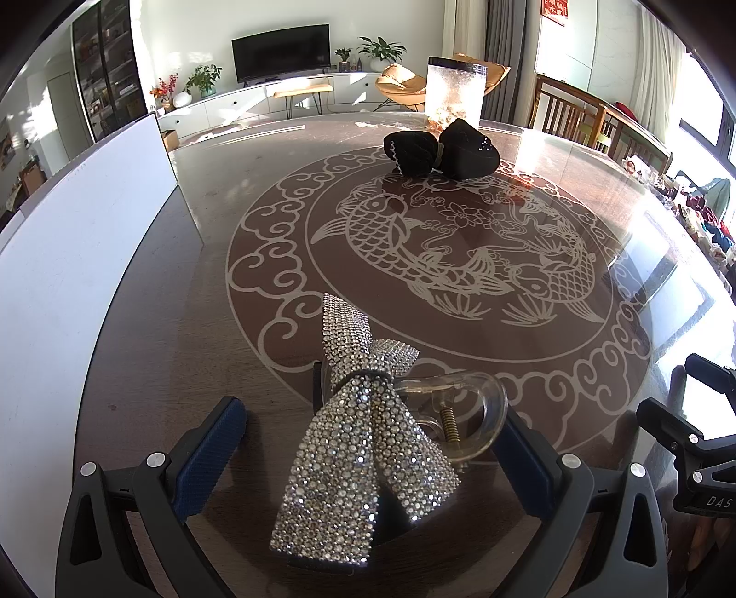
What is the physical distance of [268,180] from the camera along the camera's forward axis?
0.239m

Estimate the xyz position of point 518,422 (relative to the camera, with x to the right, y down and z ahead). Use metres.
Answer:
(0.057, 0.038, 0.087)

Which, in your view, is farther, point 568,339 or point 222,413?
point 568,339

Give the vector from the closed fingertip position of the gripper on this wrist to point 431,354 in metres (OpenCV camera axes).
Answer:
(0.034, -0.018, 0.000)

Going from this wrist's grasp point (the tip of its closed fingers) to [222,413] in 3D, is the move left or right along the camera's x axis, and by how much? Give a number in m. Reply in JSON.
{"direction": "left", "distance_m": 0.050}

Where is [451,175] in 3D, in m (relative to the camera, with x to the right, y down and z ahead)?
(0.084, -0.133, 0.229)

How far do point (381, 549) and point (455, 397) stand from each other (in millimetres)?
73

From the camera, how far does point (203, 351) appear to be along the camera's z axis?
5.20 inches

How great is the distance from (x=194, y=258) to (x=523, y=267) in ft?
0.758

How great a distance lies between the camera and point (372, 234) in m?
0.184

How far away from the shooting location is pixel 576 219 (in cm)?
21.3

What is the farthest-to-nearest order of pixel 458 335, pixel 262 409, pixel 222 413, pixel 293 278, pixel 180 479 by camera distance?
pixel 293 278 → pixel 458 335 → pixel 262 409 → pixel 222 413 → pixel 180 479

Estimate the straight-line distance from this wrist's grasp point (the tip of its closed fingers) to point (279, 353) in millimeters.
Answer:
43

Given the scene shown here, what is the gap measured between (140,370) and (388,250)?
16.7cm

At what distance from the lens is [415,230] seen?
186 mm

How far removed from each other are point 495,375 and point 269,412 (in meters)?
0.106

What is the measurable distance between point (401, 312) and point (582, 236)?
0.675 ft

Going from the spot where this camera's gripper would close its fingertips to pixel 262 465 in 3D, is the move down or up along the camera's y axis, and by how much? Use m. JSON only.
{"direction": "down", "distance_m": 0.026}

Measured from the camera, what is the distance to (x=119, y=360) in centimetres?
12.7

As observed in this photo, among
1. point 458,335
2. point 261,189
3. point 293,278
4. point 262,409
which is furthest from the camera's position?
point 261,189

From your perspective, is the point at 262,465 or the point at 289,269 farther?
the point at 289,269

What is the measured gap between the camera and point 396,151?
20.8 cm

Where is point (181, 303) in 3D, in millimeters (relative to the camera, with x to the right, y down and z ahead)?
(-113, -10, 152)

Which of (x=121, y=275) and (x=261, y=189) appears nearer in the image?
(x=121, y=275)

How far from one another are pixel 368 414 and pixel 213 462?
5.6cm

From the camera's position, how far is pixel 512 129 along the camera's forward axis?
400 millimetres

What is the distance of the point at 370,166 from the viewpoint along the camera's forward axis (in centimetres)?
25.1
